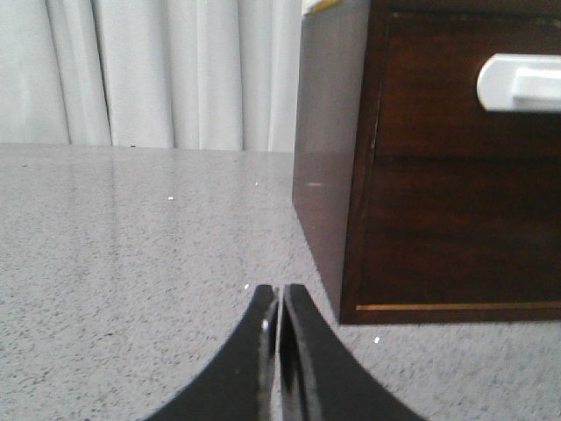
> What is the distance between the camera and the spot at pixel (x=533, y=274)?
11.7 in
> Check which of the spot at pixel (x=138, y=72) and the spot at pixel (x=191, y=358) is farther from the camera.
The spot at pixel (x=138, y=72)
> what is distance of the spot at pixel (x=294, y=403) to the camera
3.3 in
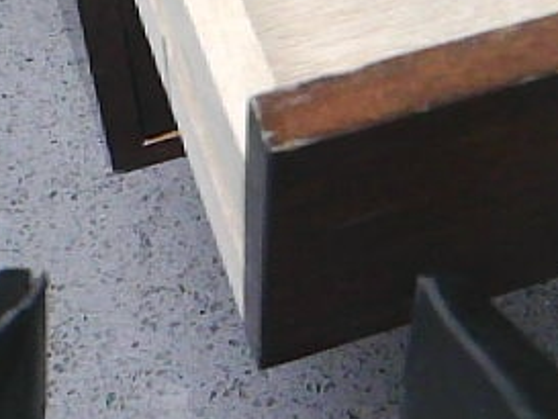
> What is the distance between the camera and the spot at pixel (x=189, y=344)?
12.6 in
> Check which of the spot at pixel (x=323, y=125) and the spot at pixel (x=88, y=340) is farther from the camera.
The spot at pixel (x=88, y=340)
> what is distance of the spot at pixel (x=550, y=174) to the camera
6.4 in
